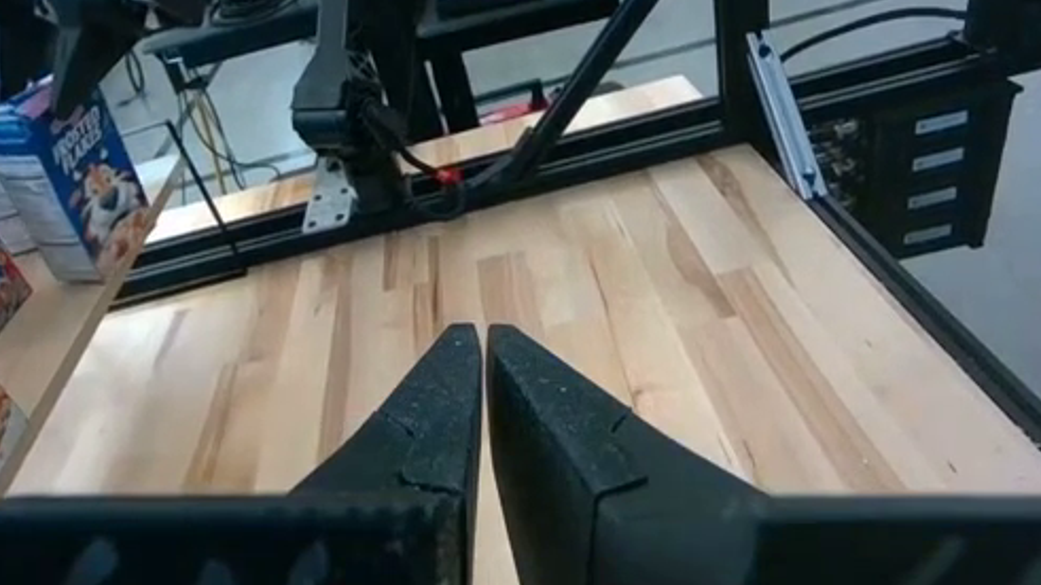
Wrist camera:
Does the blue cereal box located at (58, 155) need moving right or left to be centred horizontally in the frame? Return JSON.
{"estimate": "right"}
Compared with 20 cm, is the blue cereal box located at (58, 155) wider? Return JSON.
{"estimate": false}
